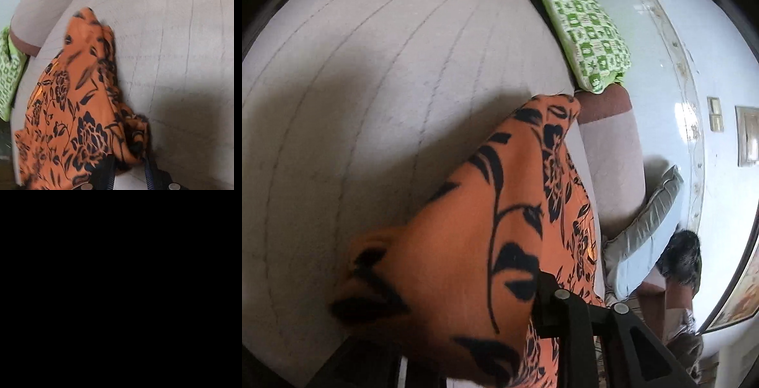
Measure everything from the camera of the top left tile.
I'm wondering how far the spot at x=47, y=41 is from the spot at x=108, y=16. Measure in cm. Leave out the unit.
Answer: 40.9
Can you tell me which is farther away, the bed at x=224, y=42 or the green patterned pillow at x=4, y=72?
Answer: green patterned pillow
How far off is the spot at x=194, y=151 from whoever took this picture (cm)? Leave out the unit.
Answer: 10.1
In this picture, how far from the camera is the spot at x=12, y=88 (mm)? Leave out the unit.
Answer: 713
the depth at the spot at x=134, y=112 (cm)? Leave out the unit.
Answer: 15.6
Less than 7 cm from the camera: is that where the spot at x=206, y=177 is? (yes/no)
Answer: no
